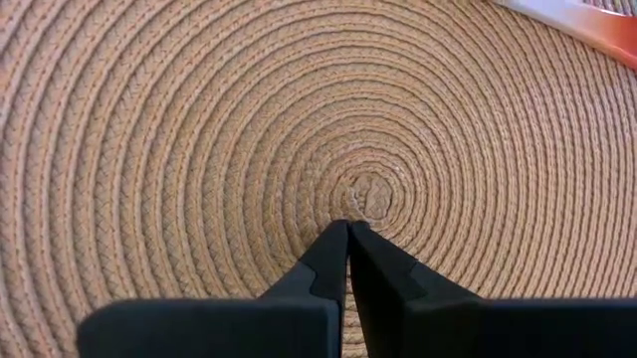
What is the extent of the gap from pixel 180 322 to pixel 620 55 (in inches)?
6.93

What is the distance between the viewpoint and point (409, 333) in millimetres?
55

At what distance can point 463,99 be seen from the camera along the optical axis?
115 millimetres

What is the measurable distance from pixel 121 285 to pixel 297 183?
0.058 m

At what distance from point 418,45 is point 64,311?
13.2cm

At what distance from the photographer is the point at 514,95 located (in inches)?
4.76

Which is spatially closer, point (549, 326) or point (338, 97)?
point (549, 326)

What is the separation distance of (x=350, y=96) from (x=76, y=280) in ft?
0.311

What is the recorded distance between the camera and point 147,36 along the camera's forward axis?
0.286 feet

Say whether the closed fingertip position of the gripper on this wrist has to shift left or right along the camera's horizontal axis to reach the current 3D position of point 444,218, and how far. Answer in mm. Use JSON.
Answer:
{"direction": "right", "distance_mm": 35}

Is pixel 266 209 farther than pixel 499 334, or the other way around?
pixel 266 209

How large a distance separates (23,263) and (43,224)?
11 mm

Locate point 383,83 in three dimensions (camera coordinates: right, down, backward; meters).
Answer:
(0.021, -0.033, -0.107)

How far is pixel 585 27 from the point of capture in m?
0.121

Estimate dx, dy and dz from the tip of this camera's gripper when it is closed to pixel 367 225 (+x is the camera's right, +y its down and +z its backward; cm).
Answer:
(0.4, -0.6, 1.0)

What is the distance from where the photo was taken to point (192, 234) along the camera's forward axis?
94 mm

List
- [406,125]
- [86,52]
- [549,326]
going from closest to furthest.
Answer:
[549,326] < [86,52] < [406,125]

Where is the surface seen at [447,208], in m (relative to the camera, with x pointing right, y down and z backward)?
(0.046, 0.010, -0.117)

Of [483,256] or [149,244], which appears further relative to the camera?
[483,256]

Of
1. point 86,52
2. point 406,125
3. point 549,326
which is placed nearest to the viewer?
point 549,326

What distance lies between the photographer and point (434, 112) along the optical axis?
11.3cm

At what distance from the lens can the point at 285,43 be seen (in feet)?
0.319

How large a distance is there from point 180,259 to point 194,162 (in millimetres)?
28

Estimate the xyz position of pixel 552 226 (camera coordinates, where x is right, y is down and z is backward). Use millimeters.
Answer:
(93, 18, -129)

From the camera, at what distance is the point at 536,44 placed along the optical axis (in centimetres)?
12.2

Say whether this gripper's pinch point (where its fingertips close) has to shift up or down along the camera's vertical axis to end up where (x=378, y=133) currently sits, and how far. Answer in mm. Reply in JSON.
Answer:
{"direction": "up", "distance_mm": 35}

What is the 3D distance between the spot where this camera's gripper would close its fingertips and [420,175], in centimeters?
3.3
